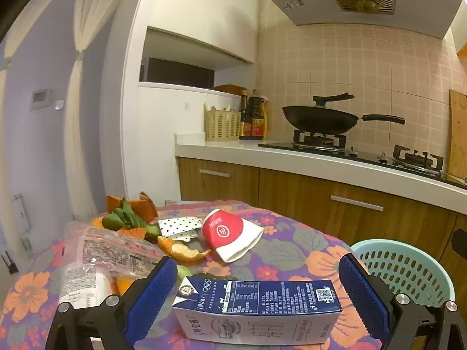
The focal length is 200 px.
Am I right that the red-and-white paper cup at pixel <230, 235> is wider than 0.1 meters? no
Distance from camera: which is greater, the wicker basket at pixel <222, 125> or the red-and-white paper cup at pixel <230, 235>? wicker basket
